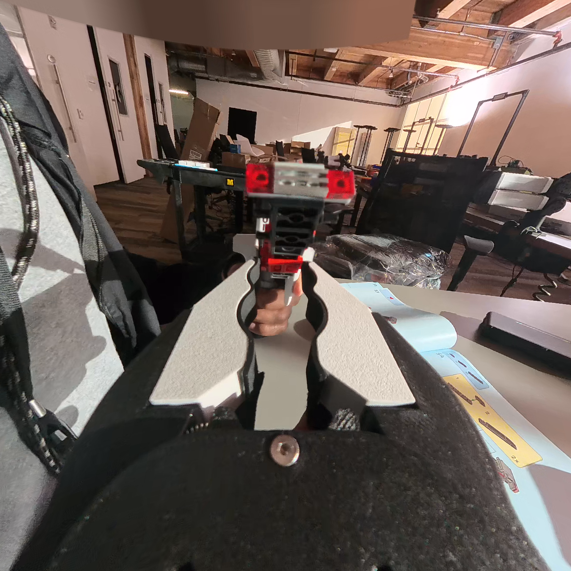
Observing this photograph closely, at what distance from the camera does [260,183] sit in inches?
3.00

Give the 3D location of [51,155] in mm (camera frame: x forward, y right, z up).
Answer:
(207, -203, 113)

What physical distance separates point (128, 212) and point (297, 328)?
3.794m

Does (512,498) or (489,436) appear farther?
(489,436)

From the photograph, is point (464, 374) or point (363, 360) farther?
point (464, 374)

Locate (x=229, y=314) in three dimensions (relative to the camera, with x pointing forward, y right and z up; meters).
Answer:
(0.092, -0.022, -0.011)

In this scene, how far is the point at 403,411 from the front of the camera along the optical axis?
0.205ft

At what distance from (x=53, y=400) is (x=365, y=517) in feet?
0.762

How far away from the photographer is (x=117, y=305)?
282 mm

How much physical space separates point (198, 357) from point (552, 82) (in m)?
6.152

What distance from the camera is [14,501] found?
14.1cm

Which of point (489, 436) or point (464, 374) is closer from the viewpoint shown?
point (489, 436)

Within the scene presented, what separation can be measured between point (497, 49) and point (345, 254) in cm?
625.9

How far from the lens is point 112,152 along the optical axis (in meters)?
4.322

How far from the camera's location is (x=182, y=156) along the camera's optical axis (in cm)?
222.7

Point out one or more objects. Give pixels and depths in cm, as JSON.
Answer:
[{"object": "model", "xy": [293, 228], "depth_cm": 10.0}]

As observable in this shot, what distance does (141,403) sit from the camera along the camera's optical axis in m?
0.062

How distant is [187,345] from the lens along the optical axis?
79 mm
